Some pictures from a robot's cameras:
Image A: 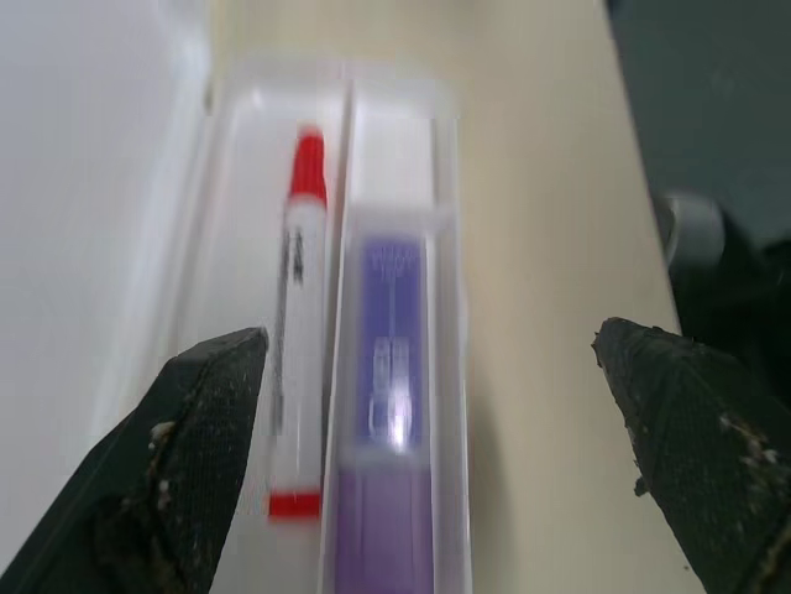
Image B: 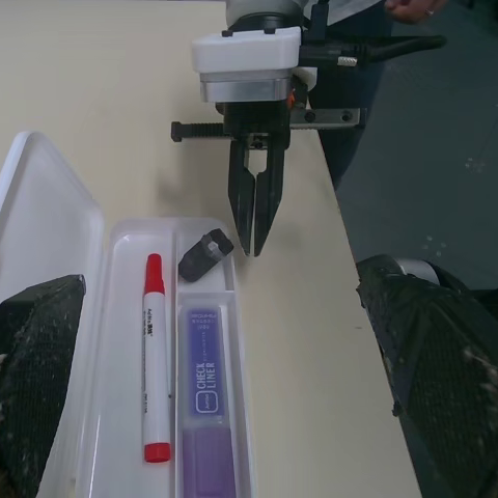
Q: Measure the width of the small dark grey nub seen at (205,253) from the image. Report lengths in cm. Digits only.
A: 1.9
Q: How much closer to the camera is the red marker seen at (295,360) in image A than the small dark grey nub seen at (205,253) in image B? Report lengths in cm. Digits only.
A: 12.2
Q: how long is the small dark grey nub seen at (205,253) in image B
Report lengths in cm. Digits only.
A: 4.1
